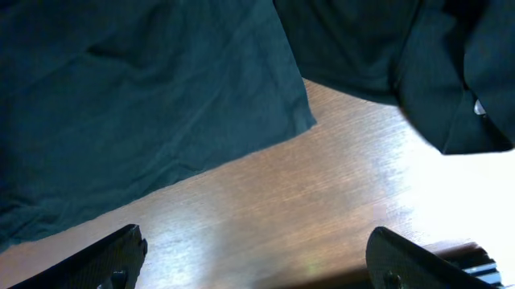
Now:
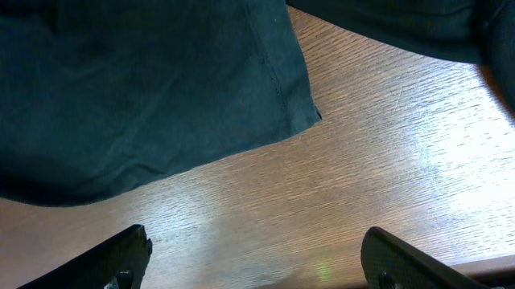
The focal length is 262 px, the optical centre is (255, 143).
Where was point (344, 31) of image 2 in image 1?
[316, 86]
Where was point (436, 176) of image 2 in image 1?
[385, 180]
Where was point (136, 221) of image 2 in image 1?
[163, 223]
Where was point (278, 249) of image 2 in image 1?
[275, 243]
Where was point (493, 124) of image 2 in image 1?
[415, 144]
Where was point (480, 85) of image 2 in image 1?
[402, 119]
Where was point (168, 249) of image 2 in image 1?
[187, 248]
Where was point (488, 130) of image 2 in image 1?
[413, 148]
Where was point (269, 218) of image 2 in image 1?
[268, 217]
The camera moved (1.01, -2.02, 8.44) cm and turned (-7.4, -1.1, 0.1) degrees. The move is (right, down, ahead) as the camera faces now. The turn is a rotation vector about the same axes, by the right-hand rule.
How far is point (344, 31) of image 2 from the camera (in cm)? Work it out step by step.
Match in image 1: (316, 86)
Lens distortion: small
Without the rotation = (316, 86) rotated by (7.4, 1.1, -0.1) degrees = (324, 49)
Parallax in x = 324 - 344 = -20 px
Pixels from centre = 324 - 255 = 69 px
Depth = (focal length · move right - pixels from centre · move ahead) / parallax = (262 · 1.01 - 69 · 8.44) / (-20) = (264.62 - 582.36) / (-20) = -317.74 / (-20) = 15.9 cm
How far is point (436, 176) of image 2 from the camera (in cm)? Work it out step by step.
Match in image 1: (385, 180)
Lens distortion: small
Without the rotation = (385, 180) rotated by (7.4, 1.1, -0.1) degrees = (390, 146)
Parallax in x = 390 - 436 = -46 px
Pixels from centre = 390 - 255 = 135 px
Depth = (focal length · move right - pixels from centre · move ahead) / parallax = (262 · 1.01 - 135 · 8.44) / (-46) = (264.62 - 1139.4) / (-46) = -874.78 / (-46) = 19.0 cm
